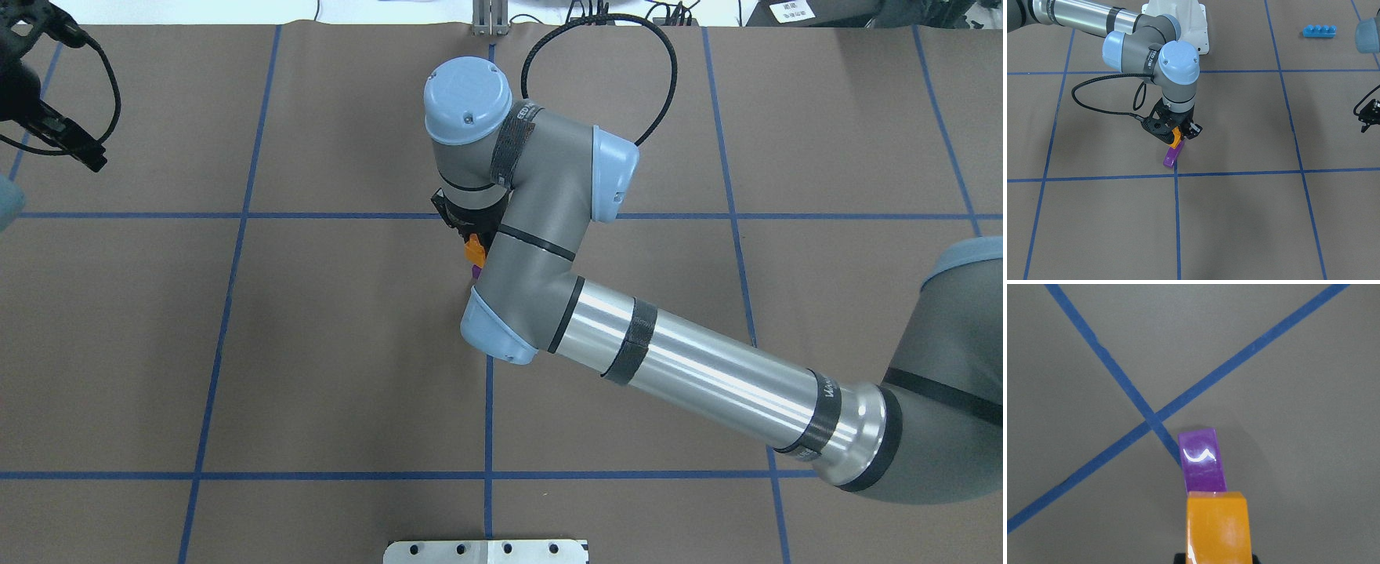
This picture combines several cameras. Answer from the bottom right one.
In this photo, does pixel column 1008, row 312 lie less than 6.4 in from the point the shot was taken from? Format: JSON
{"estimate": false}

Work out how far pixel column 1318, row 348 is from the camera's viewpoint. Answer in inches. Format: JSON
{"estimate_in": 9.4}

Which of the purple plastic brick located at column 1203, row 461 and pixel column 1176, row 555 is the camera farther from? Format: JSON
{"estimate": "purple plastic brick located at column 1203, row 461"}

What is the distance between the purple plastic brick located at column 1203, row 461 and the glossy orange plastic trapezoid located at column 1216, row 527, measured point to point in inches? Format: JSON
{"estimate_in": 3.2}

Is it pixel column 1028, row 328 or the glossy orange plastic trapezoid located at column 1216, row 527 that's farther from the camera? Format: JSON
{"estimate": "pixel column 1028, row 328"}

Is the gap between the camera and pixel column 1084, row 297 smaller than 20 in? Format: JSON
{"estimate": true}

